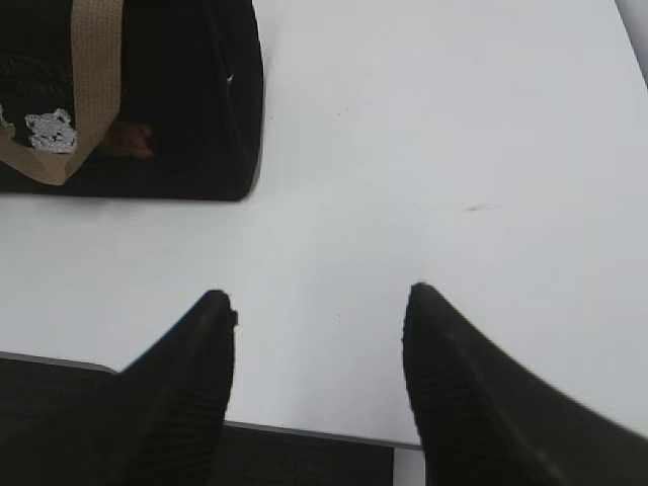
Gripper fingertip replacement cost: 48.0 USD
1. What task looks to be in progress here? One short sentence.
The task isn't clear from this frame; the open gripper is just positioned over a mostly empty white surface.
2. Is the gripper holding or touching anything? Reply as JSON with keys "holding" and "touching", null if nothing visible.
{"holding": null, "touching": null}
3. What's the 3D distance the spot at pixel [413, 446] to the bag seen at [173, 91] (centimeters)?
Close to 25.7 cm.
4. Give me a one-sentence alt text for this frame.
Two dark gripper fingers over a white surface, with a black item with a tan strap at the upper left.
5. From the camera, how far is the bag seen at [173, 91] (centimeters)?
Maybe 30.6 cm.
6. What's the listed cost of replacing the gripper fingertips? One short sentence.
The listed replacement cost is 48.0 USD.
